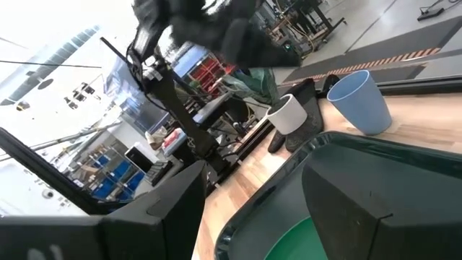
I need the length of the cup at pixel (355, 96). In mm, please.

I'd guess 124 millimetres.

